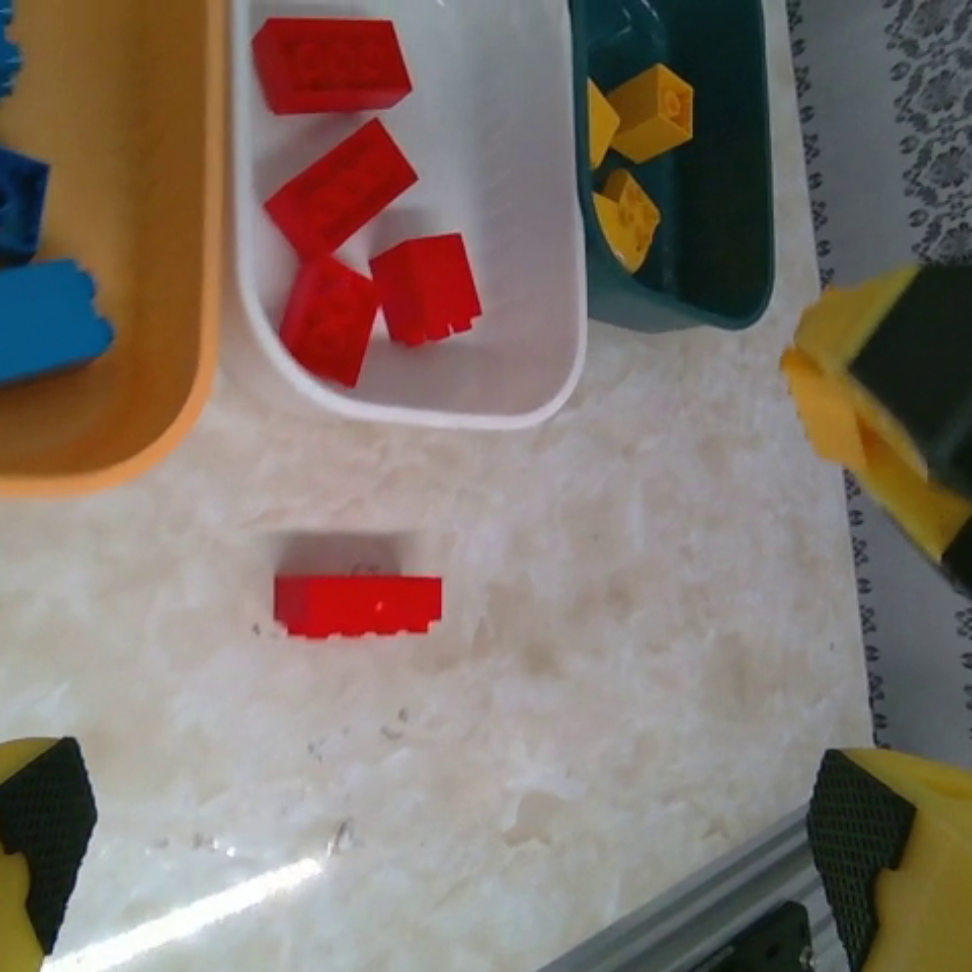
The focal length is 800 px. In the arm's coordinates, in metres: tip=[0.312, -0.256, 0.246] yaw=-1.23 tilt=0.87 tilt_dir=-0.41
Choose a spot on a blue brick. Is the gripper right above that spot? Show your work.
Blue brick: at (23, 322)
Where the gripper would land: (29, 660)
Offset right in the image ≈ -0.016 m
Offset up in the image ≈ 0.107 m
Image right, in the arm's axes = (cos(yaw), sin(yaw)) = (cos(-1.23), sin(-1.23)) = (0.334, -0.942)
Image up, in the arm's axes = (-sin(yaw), cos(yaw)) = (0.942, 0.334)
Move = offset right × image right + offset up × image up = -0.016 × (0.334, -0.942) + 0.107 × (0.942, 0.334) = (0.095, 0.051) m
Goal = tip + move = (0.312, -0.256) + (0.095, 0.051) = (0.407, -0.205) m
Distance to move = √(0.095² + 0.051²) = 0.108 m
Lined up (within 0.02 m)? 0.108 ≥ 0.02, so no
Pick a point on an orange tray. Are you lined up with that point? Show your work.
Orange tray: at (118, 102)
Where the gripper would land: (29, 660)
Offset right in the image ≈ 0.013 m
Offset up in the image ≈ 0.208 m
Image right, in the arm's axes = (cos(yaw), sin(yaw)) = (cos(-1.23), sin(-1.23)) = (0.334, -0.942)
Image up, in the arm's axes = (-sin(yaw), cos(yaw)) = (0.942, 0.334)
Move = offset right × image right + offset up × image up = 0.013 × (0.334, -0.942) + 0.208 × (0.942, 0.334) = (0.200, 0.057) m
Goal = tip + move = (0.312, -0.256) + (0.200, 0.057) = (0.512, -0.199) m
Distance to move = √(0.200² + 0.057²) = 0.208 m
Lined up (within 0.02 m)? 0.208 ≥ 0.02, so no
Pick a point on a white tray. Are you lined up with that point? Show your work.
White tray: at (482, 126)
Where the gripper would land: (29, 660)
Offset right in the image ≈ 0.184 m
Offset up in the image ≈ 0.257 m
Image right, in the arm's axes = (cos(yaw), sin(yaw)) = (cos(-1.23), sin(-1.23)) = (0.334, -0.942)
Image up, in the arm's axes = (-sin(yaw), cos(yaw)) = (0.942, 0.334)
Move = offset right × image right + offset up × image up = 0.184 × (0.334, -0.942) + 0.257 × (0.942, 0.334) = (0.304, -0.087) m
Goal = tip + move = (0.312, -0.256) + (0.304, -0.087) = (0.616, -0.343) m
Distance to move = √(0.304² + (-0.087)²) = 0.316 m
Lined up (within 0.02 m)? 0.316 ≥ 0.02, so no
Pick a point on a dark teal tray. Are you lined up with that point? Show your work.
Dark teal tray: at (707, 272)
Where the gripper would land: (29, 660)
Offset right in the image ≈ 0.346 m
Offset up in the image ≈ 0.218 m
Image right, in the arm's axes = (cos(yaw), sin(yaw)) = (cos(-1.23), sin(-1.23)) = (0.334, -0.942)
Image up, in the arm's axes = (-sin(yaw), cos(yaw)) = (0.942, 0.334)
Move = offset right × image right + offset up × image up = 0.346 × (0.334, -0.942) + 0.218 × (0.942, 0.334) = (0.321, -0.253) m
Goal = tip + move = (0.312, -0.256) + (0.321, -0.253) = (0.633, -0.509) m
Distance to move = √(0.321² + (-0.253)²) = 0.409 m
Lined up (within 0.02 m)? 0.409 ≥ 0.02, so no
